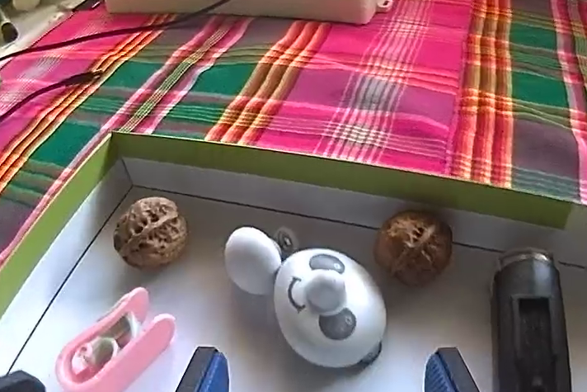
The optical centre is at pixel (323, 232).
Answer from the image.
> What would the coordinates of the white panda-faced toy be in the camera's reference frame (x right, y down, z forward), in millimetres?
(2, 22, 167)
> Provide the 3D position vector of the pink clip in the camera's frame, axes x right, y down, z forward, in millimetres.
(-80, 47, 167)
